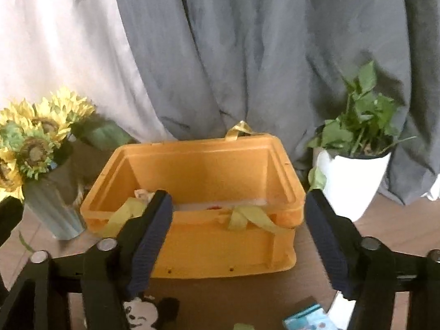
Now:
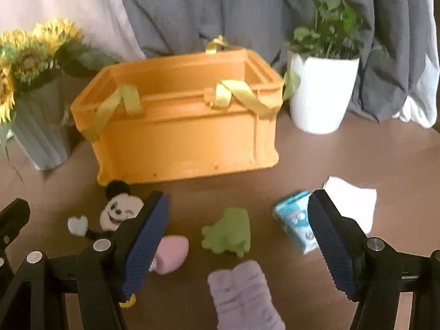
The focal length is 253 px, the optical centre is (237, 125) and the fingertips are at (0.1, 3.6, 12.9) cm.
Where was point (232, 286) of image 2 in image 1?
out of view
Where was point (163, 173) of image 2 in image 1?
[178, 270]
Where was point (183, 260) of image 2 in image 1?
out of view
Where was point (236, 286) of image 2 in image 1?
out of view
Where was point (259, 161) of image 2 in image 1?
[275, 265]
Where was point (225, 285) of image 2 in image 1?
out of view
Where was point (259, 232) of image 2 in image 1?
out of view
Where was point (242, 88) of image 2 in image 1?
[258, 214]
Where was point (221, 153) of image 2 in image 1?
[237, 258]
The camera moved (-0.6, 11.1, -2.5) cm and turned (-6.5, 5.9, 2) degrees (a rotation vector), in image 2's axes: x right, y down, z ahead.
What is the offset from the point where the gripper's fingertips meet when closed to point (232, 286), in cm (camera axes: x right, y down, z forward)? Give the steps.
In image 1: out of view, so can't triangulate
Depth: about 19.6 cm
Right of the camera: about -0.4 cm
Down from the camera: about 14.5 cm
Offset = (right, down, depth) - fingertips = (-0.4, 14.5, 19.6) - (0.1, 3.6, 12.9) = (-0.5, 10.9, 6.7) cm
Between the fingers? no
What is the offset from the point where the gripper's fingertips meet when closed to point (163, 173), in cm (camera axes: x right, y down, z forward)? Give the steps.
In image 1: (178, 270)
Lens distortion: too large to triangulate
Depth: about 36.4 cm
Right of the camera: about -11.1 cm
Down from the camera: about 7.1 cm
Offset = (right, down, depth) - fingertips = (-11.1, 7.1, 36.4) - (0.1, 3.6, 12.9) = (-11.2, 3.5, 23.5) cm
Between the fingers? no
